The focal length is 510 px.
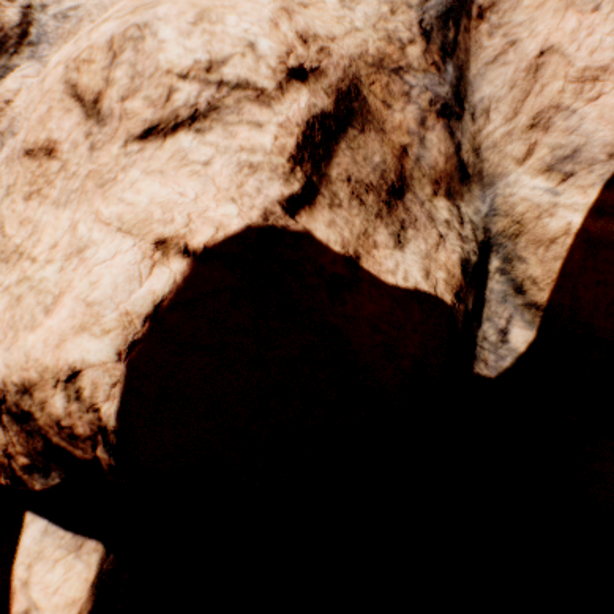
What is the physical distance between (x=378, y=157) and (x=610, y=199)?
146cm

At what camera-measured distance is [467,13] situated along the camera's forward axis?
3.65 m

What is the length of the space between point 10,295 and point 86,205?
761mm

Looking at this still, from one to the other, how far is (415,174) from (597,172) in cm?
116

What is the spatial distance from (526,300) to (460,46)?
78.4 inches

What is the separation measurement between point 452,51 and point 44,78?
9.37ft

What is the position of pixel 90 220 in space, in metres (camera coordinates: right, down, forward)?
(-1.09, -0.47, 2.74)

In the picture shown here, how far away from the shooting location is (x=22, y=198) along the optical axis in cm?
335

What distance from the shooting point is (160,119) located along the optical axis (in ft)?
8.91

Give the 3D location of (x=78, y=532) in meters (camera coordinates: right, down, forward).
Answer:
(-1.41, 1.40, 3.54)

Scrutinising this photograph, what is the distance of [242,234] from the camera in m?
2.40

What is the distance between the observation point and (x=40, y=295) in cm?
288

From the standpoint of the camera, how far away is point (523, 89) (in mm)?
3321

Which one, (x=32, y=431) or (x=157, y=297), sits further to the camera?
(x=32, y=431)

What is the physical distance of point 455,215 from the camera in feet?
11.2

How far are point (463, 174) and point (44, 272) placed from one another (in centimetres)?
274

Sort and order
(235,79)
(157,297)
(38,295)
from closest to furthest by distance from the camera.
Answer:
(157,297) → (235,79) → (38,295)

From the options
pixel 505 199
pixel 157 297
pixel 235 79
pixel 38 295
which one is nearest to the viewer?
pixel 157 297

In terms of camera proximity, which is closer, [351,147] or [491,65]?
[351,147]

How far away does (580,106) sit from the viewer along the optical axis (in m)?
2.99

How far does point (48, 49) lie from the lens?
4.98 metres

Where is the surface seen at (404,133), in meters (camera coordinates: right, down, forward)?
(0.68, -1.21, 3.33)

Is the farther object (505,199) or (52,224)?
(505,199)
